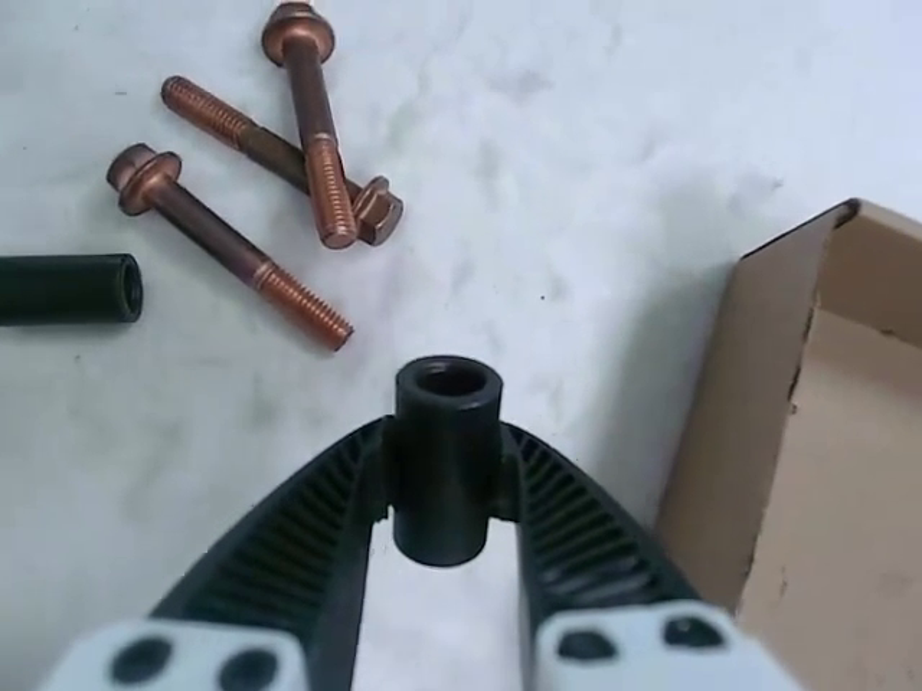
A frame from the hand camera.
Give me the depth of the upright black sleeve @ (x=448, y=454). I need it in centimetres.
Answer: around 11.5 cm
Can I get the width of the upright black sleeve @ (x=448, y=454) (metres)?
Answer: around 0.020 m
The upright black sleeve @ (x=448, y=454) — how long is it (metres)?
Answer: around 0.041 m
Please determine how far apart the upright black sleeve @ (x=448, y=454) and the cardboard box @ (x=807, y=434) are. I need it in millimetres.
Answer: around 139 mm
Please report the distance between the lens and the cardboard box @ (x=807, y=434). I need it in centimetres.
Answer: around 20.3 cm
